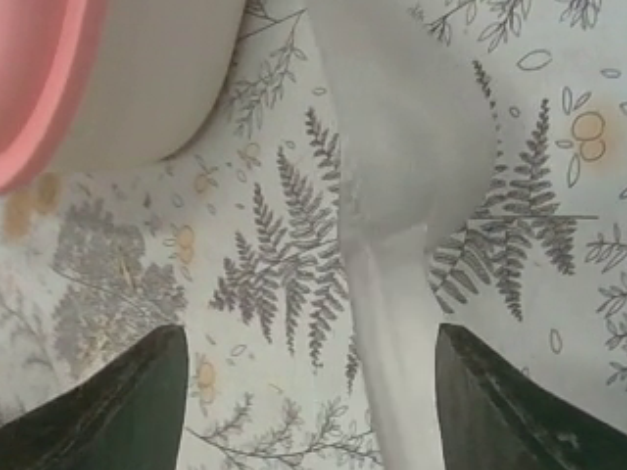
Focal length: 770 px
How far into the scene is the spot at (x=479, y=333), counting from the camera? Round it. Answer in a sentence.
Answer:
From the viewpoint of this photo, the spot at (x=479, y=333) is 22 centimeters away.
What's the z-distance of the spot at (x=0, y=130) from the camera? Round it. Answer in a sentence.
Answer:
The spot at (x=0, y=130) has a depth from the camera of 26 centimeters.
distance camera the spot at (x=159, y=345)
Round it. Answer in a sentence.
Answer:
Looking through the camera, the spot at (x=159, y=345) is about 13 centimeters away.
